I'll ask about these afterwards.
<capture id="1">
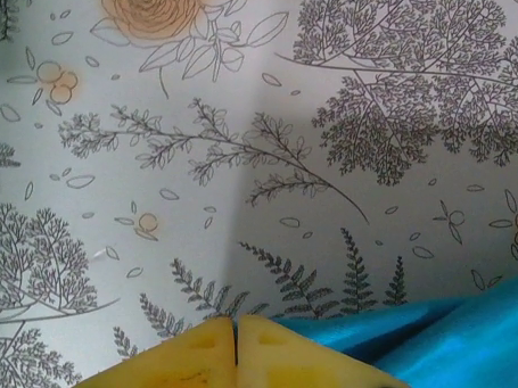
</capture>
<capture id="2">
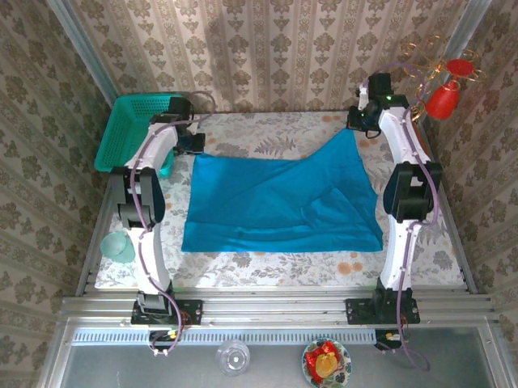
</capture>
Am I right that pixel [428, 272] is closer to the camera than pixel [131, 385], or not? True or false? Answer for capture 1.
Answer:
False
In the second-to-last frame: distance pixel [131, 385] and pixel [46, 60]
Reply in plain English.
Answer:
Straight line: 14.6 cm.
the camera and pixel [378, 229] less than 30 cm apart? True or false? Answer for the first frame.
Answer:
True
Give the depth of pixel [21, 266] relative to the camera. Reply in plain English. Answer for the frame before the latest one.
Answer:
It's about 17.5 cm away.
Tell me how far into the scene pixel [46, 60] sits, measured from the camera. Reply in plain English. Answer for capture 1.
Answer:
Around 16.9 cm.
